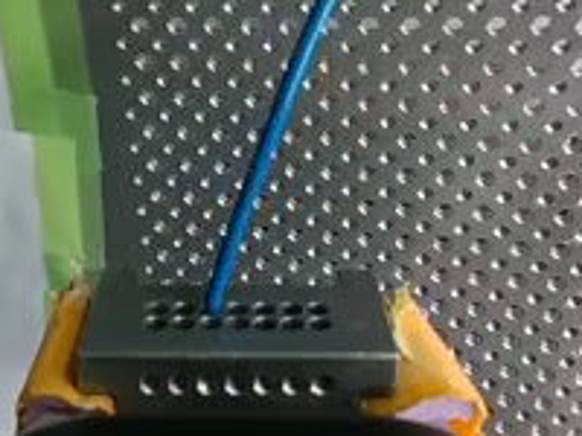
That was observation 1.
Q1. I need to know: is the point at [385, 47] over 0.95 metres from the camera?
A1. No

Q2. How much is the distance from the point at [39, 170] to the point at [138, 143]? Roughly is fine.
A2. 0.07 metres

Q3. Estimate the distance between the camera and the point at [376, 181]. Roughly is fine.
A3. 0.48 metres

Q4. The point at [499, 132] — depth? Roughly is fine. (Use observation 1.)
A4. 0.45 metres

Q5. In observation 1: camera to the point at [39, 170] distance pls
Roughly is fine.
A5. 0.51 metres

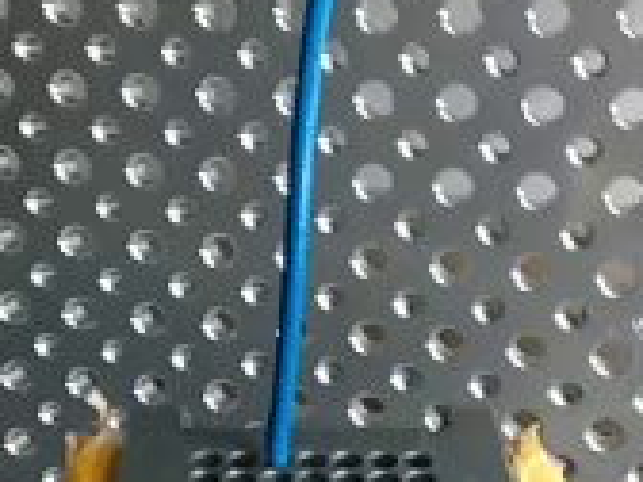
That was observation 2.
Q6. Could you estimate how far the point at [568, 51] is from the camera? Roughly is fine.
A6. 0.27 metres

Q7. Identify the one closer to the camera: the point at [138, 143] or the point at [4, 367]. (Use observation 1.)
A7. The point at [138, 143]

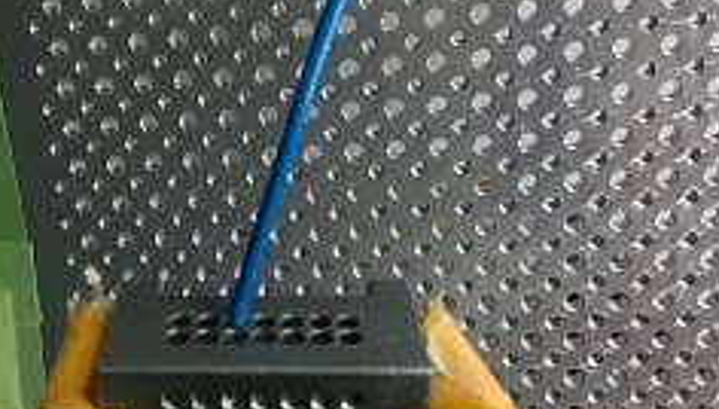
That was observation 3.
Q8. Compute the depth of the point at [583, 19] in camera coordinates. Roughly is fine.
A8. 0.42 metres

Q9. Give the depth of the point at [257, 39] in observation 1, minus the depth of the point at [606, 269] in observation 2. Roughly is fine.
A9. 0.17 metres

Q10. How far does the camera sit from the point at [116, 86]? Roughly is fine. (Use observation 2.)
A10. 0.30 metres

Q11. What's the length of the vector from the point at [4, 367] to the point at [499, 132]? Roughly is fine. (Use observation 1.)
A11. 0.36 metres

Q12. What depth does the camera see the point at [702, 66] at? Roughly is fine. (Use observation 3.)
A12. 0.42 metres

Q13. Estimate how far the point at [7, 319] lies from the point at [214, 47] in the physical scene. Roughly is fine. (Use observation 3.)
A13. 0.19 metres

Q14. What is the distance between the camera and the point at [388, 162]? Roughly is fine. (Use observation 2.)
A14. 0.29 metres

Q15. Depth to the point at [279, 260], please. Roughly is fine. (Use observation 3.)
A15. 0.46 metres

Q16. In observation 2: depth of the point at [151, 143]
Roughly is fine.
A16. 0.30 metres

